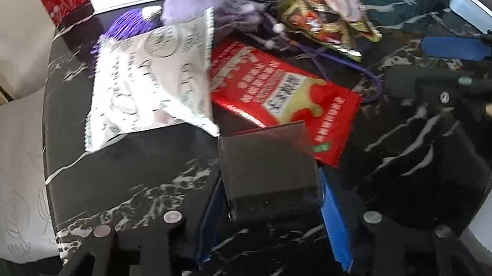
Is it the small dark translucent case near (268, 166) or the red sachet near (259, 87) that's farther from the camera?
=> The red sachet
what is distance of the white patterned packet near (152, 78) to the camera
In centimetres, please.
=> 11.6 cm
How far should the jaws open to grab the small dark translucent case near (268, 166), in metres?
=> 0.037 m
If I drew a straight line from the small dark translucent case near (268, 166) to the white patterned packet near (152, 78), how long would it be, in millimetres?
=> 74 mm
